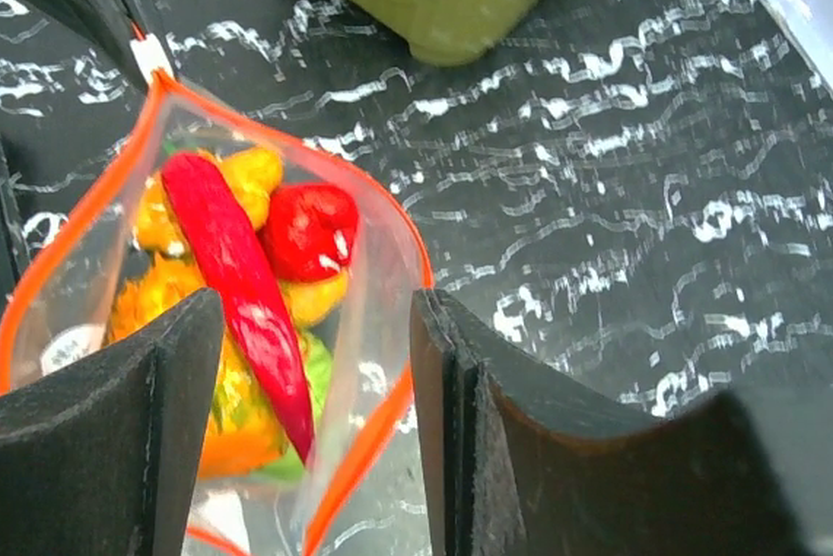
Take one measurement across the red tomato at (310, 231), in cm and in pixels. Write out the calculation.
Actual size ≈ 5.4 cm
Endpoints: (310, 183), (310, 282)
Apparent size = 282 − 183 = 99 px
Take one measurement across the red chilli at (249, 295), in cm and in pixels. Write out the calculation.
Actual size ≈ 14.0 cm
Endpoints: (181, 154), (313, 429)
Apparent size = √((313 − 181)² + (429 − 154)²) = 305 px
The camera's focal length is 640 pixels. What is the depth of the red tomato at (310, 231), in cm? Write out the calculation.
Depth = focal length × actual size ÷ apparent size = 640 × 5.4 ÷ 99 = 34.9 cm
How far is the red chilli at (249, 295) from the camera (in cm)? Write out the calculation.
Depth = focal length × actual size ÷ apparent size = 640 × 14.0 ÷ 305 = 29.4 cm
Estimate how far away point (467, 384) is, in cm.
9.7
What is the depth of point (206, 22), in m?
0.556
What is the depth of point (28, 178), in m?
0.495
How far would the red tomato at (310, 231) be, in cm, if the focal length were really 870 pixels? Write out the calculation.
Depth = focal length × actual size ÷ apparent size = 870 × 5.4 ÷ 99 = 47.5 cm
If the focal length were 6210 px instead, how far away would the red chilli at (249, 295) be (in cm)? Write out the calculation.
Depth = focal length × actual size ÷ apparent size = 6210 × 14.0 ÷ 305 = 285.0 cm
